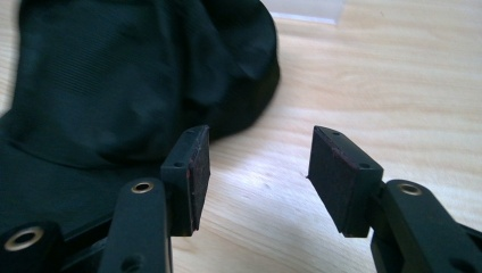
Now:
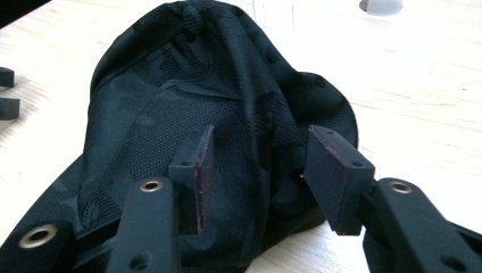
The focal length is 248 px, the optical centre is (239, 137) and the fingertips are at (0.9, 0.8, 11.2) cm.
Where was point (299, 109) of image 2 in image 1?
[216, 14]
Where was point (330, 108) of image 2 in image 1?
[247, 12]
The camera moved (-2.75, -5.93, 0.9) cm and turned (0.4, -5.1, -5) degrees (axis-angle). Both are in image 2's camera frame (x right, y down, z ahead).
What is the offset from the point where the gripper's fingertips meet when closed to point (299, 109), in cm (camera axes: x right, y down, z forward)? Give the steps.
Same point in image 1: (216, 14)
Lens distortion: small
Corrected for the turn = (216, 14) rotated by (-0.4, 5.1, 5) degrees = (249, 16)
Disparity in y = 16 - 109 = -93 px
Pixels from centre = 16 - 137 = -121 px
Depth = (focal length * move down - pixels from centre * move ahead) / disparity = (248 * (-5.93) - (-121) * 0.9) / (-93) = (-1470.64 - (-108.9)) / (-93) = -1361.74 / (-93) = 14.6 cm
Right of the camera = (x - centre x) * depth / focal length = (299 - 239) * 14.6 / 248 = 3.5 cm
Down from the camera = (y - centre y) * depth / focal length = (109 - 137) * 14.6 / 248 = -1.6 cm
Offset = (right, down, depth) - fingertips = (3.5, -1.6, 14.6) - (0.9, 0.8, 11.2) = (2.6, -2.4, 3.4) cm
Between the fingers? no
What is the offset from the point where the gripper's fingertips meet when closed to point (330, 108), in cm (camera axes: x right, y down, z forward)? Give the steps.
Same point in image 1: (247, 12)
Lens distortion: small
Corrected for the turn = (247, 12) rotated by (-0.4, 5.1, 5) degrees = (280, 15)
Disparity in y = 15 - 108 = -93 px
Pixels from centre = 15 - 137 = -122 px
Depth = (focal length * move down - pixels from centre * move ahead) / disparity = (248 * (-5.93) - (-122) * 0.9) / (-93) = (-1470.64 - (-109.8)) / (-93) = -1360.84 / (-93) = 14.6 cm
Right of the camera = (x - centre x) * depth / focal length = (330 - 239) * 14.6 / 248 = 5.4 cm
Down from the camera = (y - centre y) * depth / focal length = (108 - 137) * 14.6 / 248 = -1.7 cm
Offset = (right, down, depth) - fingertips = (5.4, -1.7, 14.6) - (0.9, 0.8, 11.2) = (4.5, -2.5, 3.4) cm
Between the fingers? no
